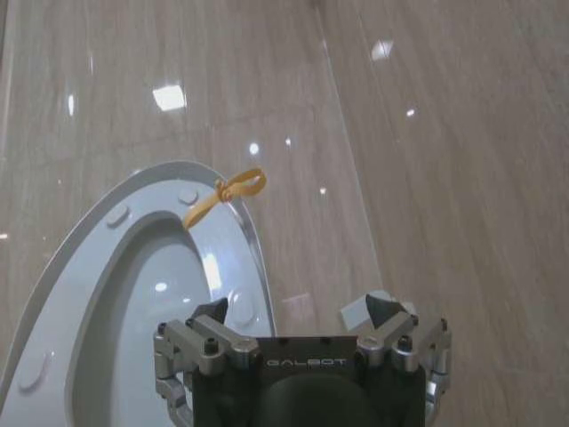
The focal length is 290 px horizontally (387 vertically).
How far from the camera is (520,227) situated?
0.283 metres

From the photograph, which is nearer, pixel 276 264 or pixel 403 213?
pixel 403 213

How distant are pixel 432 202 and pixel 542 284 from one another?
0.175 meters

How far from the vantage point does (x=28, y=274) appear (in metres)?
0.668

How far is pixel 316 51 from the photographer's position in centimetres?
88.4

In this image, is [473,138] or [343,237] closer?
[473,138]

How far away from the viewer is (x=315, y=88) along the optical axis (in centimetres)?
84.2

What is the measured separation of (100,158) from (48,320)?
0.417 m

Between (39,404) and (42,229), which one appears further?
(42,229)

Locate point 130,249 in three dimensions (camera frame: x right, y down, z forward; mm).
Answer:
(-287, 39, 524)

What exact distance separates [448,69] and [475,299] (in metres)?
0.219

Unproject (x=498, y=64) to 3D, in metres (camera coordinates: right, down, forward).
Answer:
(0.211, -0.117, 0.282)

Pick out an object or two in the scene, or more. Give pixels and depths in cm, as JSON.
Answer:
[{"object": "lid", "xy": [106, 302], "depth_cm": 48.3}]

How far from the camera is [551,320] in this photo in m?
0.264

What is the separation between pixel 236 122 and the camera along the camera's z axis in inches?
31.74

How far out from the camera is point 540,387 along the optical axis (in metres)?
0.286

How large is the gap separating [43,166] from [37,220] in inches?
4.63

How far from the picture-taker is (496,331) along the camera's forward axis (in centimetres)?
33.4
